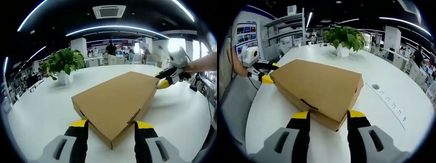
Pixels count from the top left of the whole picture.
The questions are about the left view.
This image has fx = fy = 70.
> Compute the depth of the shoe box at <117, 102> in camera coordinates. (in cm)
14.1 cm.
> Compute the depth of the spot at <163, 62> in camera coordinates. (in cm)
280.8 cm.
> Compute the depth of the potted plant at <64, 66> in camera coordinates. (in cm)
37.3 cm.
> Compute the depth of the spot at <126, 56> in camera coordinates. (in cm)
313.9 cm.
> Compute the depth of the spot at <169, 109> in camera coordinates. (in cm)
21.3 cm.
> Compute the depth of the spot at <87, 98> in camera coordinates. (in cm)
15.4 cm.
